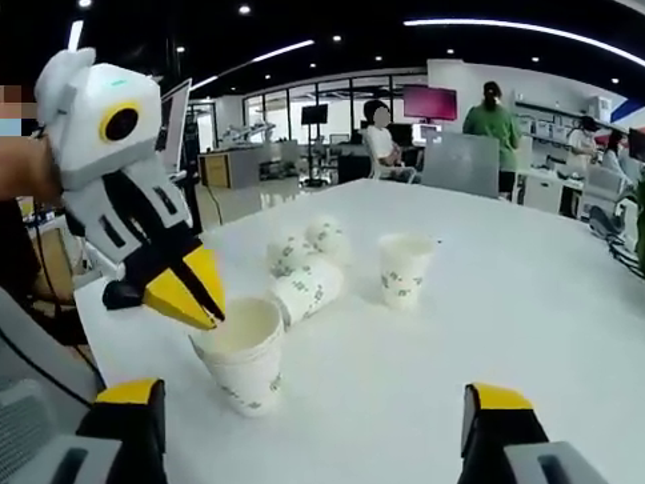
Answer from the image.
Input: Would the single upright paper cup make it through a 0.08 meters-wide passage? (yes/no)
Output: yes
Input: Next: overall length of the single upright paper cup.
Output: It comes to about 0.102 meters.
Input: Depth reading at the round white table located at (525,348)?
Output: 0.254 meters, roughly.
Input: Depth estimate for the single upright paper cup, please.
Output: It's roughly 0.330 meters from the lens.
